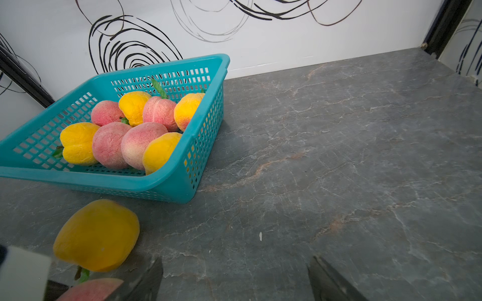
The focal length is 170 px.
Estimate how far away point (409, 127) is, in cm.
24.7
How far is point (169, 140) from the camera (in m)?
0.219
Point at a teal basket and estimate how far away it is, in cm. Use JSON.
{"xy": [37, 137], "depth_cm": 30.7}
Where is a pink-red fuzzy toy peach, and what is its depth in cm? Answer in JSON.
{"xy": [139, 136], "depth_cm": 25.6}
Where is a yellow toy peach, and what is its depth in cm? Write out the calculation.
Pixel: (186, 107)
Edges: (177, 124), (194, 93)
Size in pixels = √((194 − 177)² + (124 − 93)²) = 35 px
Real size ≈ 5.9 cm
Depth = focal length × real size / size in pixels = 170 × 5.9 / 35 = 28.7 cm
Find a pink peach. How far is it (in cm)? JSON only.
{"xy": [158, 112], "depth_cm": 30.8}
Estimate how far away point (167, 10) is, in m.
0.427
